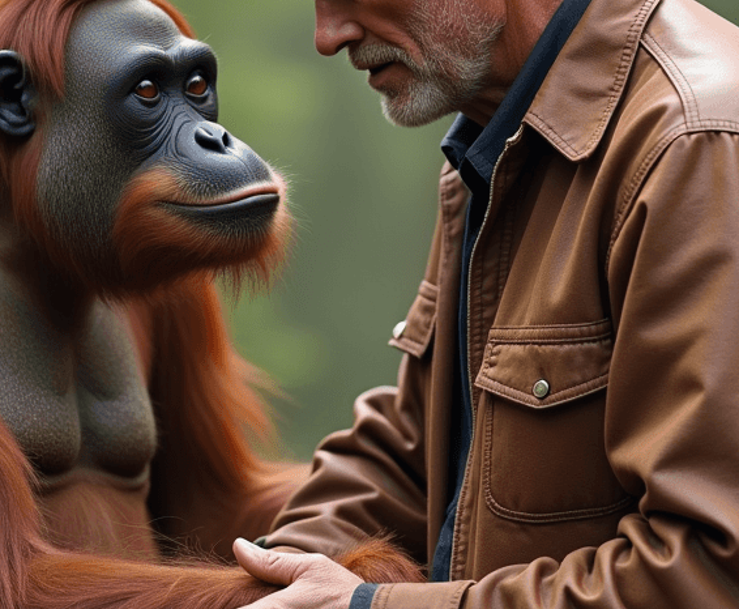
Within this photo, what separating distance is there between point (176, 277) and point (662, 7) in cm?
99

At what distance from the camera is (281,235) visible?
2.94 metres

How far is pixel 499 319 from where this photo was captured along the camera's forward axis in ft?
7.97

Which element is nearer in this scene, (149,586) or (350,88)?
(149,586)

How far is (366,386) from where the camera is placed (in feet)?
52.1

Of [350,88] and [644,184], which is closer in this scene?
[644,184]

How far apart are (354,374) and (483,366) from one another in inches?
549

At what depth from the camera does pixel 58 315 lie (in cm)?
298

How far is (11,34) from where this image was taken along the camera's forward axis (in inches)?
113

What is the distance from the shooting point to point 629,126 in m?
2.27

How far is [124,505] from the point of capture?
305 centimetres

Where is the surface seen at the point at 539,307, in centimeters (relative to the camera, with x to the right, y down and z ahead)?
(24, 0, 234)

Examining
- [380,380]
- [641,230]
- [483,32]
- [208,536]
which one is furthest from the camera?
[380,380]

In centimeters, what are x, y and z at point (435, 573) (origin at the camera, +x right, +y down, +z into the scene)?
(11, 44, 268)

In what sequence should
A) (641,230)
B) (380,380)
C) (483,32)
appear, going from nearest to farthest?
(641,230) → (483,32) → (380,380)

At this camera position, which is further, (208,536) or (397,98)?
(208,536)

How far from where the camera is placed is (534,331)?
2340mm

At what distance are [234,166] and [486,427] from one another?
0.76 meters

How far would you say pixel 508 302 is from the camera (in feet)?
7.96

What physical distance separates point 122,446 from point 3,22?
0.81 m

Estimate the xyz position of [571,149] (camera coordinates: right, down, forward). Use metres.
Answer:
(0.29, -0.22, 2.33)

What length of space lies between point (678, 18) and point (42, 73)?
112 centimetres

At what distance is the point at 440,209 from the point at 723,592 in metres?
1.02
